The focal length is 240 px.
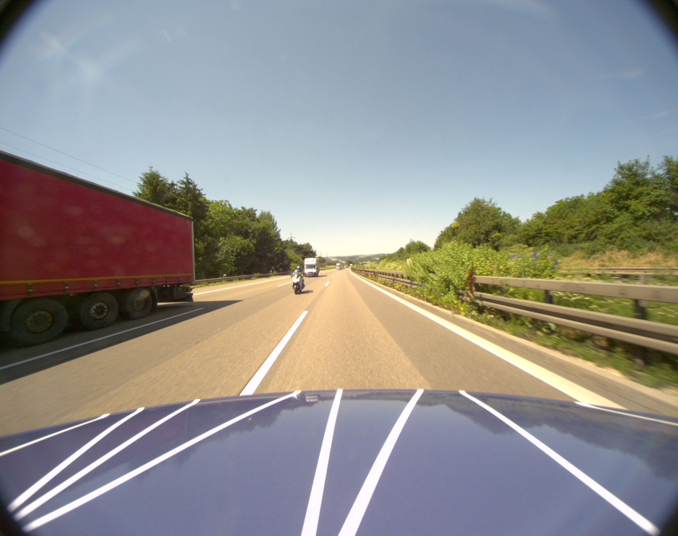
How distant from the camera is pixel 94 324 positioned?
6.40 meters

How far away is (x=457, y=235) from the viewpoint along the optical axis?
2313 inches

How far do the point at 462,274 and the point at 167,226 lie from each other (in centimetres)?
1068

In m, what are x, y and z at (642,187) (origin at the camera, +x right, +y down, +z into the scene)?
(33.41, -9.14, 26.29)

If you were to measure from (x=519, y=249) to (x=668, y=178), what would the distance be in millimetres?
33672

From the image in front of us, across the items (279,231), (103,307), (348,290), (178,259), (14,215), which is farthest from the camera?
(279,231)

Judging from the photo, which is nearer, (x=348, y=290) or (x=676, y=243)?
(x=348, y=290)

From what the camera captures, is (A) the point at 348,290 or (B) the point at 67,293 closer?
(B) the point at 67,293

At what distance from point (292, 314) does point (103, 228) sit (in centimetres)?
597

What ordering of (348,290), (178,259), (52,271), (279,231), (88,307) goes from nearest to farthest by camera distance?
(52,271) < (88,307) < (178,259) < (348,290) < (279,231)

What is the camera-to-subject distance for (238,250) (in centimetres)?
3955

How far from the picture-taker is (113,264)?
6965mm

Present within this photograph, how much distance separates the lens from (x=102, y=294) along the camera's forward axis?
6.64 metres

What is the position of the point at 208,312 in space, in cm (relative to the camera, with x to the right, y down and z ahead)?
(-524, 166, 945)

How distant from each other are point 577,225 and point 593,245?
5143 mm

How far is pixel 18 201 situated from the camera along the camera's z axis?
4911mm

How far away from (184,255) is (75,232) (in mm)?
4290

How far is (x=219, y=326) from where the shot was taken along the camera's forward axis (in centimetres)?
701

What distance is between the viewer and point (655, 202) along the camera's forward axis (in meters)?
22.9

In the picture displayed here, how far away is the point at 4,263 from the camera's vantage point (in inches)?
185

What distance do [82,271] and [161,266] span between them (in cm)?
278

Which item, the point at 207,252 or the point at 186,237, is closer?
the point at 186,237

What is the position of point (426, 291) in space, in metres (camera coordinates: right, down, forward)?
(3.11, 0.74, 8.63)
